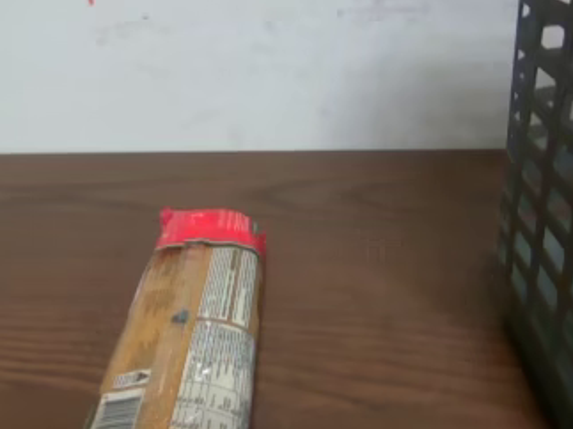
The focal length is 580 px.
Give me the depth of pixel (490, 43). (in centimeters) 57.8 centimeters
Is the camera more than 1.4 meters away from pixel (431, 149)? Nope
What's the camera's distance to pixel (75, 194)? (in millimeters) 547 millimeters
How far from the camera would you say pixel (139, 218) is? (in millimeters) 508 millimeters
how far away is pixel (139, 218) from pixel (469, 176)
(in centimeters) 31.3 centimeters
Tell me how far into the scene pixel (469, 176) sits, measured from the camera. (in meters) 0.583 meters
